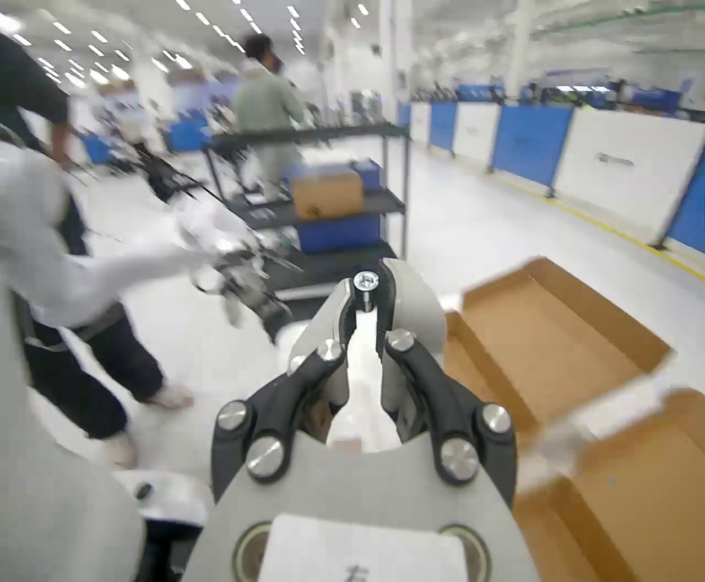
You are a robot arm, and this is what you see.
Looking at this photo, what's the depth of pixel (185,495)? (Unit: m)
Roughly 0.66 meters.
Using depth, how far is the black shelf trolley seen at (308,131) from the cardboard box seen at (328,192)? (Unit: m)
0.26 meters
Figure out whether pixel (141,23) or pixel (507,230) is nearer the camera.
Pixel (507,230) is the nearer one.
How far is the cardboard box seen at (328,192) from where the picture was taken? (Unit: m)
I'd say 1.20 meters.
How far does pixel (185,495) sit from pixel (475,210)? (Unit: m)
About 3.50 meters apart.
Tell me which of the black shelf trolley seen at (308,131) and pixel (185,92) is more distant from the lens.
Pixel (185,92) is deeper.
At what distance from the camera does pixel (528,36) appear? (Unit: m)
The depth is 3.93 meters.
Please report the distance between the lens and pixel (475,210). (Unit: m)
About 3.26 meters from the camera.
